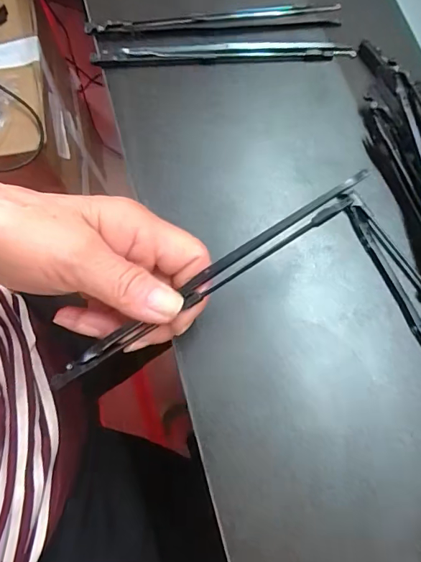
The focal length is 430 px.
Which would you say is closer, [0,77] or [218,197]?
[218,197]

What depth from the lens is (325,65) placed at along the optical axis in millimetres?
319

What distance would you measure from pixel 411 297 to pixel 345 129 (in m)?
0.131

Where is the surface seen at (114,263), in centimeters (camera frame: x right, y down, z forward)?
(-4.5, -0.8, 20.5)

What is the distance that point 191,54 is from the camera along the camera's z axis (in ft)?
1.055

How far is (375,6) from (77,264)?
37.0 centimetres

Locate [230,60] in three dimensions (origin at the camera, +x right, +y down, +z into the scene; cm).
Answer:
(1.5, -16.2, 32.0)

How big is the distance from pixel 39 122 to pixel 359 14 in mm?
450

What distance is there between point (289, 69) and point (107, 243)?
0.690ft

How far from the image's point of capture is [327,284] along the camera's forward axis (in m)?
0.271

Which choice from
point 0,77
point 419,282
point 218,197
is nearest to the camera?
point 419,282

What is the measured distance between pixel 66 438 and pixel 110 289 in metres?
0.194

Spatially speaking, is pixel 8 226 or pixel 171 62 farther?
pixel 171 62

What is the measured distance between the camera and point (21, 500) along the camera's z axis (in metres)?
0.302

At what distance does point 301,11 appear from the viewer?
0.330 metres

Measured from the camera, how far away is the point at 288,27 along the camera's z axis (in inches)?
12.92

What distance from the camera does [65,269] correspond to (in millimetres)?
198

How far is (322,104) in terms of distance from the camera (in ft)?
1.045

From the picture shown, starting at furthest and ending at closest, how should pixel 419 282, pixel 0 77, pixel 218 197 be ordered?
pixel 0 77, pixel 218 197, pixel 419 282

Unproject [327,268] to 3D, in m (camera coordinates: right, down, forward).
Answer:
(0.074, -0.008, 0.274)

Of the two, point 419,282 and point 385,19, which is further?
point 385,19

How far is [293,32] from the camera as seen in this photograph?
0.328m
